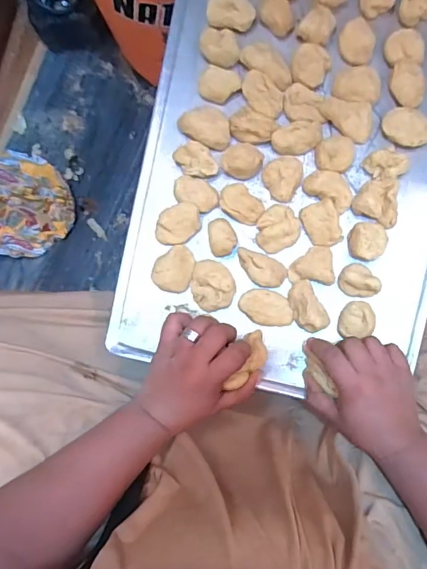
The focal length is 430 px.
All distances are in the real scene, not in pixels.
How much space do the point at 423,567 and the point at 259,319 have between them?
290 mm

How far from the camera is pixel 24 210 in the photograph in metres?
0.865

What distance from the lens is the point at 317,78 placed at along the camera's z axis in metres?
0.489

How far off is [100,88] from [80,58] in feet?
0.195

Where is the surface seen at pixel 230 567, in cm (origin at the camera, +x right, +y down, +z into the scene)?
(1.1, 19.8, 26.8)

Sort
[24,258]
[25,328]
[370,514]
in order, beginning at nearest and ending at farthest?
[370,514] → [25,328] → [24,258]

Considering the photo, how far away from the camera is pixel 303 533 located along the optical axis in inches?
11.63

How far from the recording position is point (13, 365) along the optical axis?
0.435 m

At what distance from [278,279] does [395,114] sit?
0.210 metres

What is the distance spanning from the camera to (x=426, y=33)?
1.617 feet

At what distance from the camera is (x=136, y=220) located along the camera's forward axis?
1.605 ft

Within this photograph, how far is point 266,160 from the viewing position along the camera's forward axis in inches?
19.39

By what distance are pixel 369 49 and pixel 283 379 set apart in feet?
1.142

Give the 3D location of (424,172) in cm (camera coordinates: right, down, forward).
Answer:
(22.7, -11.5, 46.9)

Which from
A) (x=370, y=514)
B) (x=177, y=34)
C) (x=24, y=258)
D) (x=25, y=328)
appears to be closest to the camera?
(x=370, y=514)

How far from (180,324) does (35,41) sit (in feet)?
2.405

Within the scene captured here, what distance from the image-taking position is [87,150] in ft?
2.935

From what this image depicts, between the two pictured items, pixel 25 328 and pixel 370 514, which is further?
pixel 25 328

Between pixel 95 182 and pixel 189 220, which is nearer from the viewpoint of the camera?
pixel 189 220

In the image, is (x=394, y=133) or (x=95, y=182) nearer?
(x=394, y=133)

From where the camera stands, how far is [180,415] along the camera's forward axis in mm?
402

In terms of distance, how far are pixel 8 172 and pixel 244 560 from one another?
0.816m

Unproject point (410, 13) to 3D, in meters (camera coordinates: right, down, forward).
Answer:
(0.204, -0.267, 0.481)
